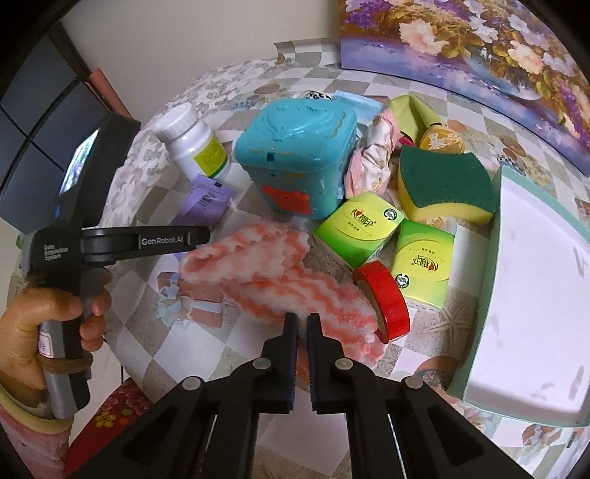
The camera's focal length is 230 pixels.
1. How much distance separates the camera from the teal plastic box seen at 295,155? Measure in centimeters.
It's about 13 cm away.
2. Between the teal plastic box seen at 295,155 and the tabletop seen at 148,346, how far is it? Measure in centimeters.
I'd say 24 cm.
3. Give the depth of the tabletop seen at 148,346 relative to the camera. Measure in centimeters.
Somewhere near 19 cm.
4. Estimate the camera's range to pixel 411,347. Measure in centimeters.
The depth is 15 cm.
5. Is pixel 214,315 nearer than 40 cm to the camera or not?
Yes.
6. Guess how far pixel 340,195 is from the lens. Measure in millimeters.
177 mm or so.
